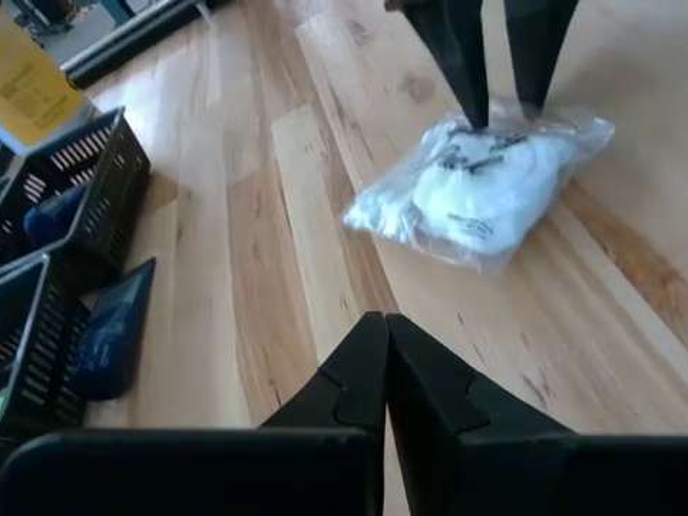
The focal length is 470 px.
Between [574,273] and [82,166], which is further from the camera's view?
[82,166]

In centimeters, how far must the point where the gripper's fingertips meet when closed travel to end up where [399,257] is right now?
12.8

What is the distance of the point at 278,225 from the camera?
290 millimetres

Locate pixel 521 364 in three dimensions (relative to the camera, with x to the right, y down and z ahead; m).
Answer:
(0.068, 0.041, 0.178)

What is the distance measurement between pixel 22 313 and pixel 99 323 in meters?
0.070

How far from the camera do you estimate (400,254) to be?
0.235 metres

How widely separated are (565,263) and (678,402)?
65 mm

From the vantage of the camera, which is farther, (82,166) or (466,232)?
(82,166)

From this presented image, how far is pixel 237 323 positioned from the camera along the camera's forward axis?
0.257m

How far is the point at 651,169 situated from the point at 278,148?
0.235 m

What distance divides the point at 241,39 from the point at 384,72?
0.790 ft

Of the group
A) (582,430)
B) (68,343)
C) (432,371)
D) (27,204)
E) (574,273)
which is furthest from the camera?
(27,204)

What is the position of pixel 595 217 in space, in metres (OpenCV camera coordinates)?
(0.109, -0.018, 0.200)

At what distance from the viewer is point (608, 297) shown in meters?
0.178

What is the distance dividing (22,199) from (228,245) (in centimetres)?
21.7

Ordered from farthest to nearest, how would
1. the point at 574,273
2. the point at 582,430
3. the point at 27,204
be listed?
the point at 27,204 > the point at 574,273 > the point at 582,430

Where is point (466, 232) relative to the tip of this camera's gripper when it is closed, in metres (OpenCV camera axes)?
(0.043, -0.031, 0.091)

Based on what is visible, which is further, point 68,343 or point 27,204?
point 27,204

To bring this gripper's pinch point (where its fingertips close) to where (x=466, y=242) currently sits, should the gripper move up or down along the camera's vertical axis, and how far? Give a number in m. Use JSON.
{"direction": "up", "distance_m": 0.027}

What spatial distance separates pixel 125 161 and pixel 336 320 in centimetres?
24.4

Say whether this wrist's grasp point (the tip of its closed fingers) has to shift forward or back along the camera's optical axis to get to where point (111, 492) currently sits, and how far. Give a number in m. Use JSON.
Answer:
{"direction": "back", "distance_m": 0.075}

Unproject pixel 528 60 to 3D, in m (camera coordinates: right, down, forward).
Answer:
(0.092, -0.099, 0.232)

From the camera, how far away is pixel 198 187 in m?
0.360

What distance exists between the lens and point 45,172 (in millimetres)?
412

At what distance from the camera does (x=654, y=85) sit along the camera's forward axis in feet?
0.747

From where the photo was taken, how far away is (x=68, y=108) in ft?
1.790

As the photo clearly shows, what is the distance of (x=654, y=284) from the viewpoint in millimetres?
174
